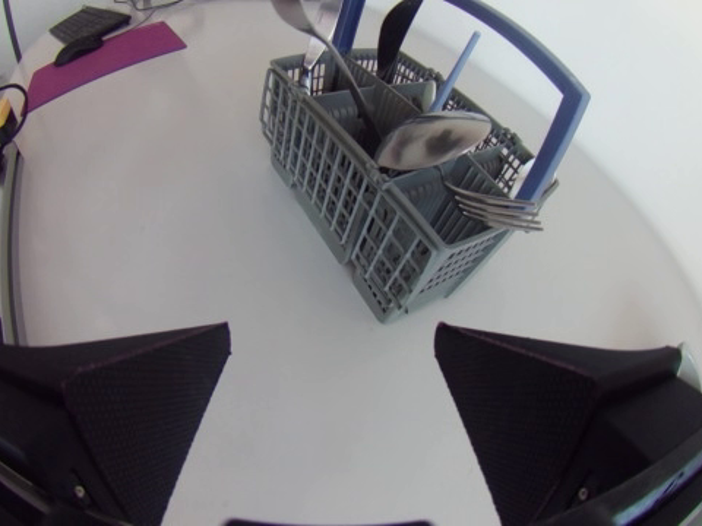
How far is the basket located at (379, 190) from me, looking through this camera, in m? Roughly 0.199 meters
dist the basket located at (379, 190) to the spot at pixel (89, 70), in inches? Roughly 24.5 inches
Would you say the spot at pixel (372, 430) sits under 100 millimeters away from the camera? No
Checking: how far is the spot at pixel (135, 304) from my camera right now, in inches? Roughly 9.0 inches
